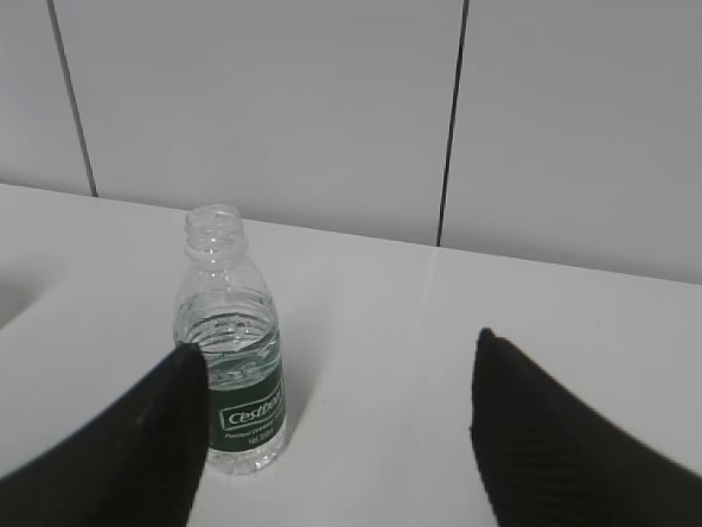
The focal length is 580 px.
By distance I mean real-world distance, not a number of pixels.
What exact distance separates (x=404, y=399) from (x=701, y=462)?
197 mm

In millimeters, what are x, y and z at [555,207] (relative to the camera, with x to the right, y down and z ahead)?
(198, -55, 565)

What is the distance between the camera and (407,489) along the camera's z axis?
14.61 inches

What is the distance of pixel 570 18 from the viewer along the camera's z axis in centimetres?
47.0

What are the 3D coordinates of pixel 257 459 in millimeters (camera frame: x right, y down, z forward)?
(-59, 124, 372)

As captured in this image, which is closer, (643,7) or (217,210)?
(217,210)

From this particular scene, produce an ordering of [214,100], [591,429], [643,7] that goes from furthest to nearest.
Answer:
[214,100] > [643,7] > [591,429]

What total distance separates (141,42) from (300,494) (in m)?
0.461

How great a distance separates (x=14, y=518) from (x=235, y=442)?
30.4 centimetres

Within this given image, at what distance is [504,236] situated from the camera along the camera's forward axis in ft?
1.962

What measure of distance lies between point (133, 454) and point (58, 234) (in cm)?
61.0

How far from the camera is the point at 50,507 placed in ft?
0.218

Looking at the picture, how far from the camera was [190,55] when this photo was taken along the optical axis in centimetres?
57.6

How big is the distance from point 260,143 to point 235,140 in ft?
0.095

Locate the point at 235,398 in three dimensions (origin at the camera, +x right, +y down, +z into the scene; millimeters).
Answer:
(-66, 77, 336)

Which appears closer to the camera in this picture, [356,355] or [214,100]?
[356,355]

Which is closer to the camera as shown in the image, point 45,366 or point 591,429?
point 591,429

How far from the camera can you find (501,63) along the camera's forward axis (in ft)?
1.653

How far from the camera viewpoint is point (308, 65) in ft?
1.805

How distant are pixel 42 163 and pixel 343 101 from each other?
0.396 meters

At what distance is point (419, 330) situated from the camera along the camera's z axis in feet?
1.625

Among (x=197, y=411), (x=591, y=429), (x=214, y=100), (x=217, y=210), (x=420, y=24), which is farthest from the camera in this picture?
(x=214, y=100)

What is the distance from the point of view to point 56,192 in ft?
2.289
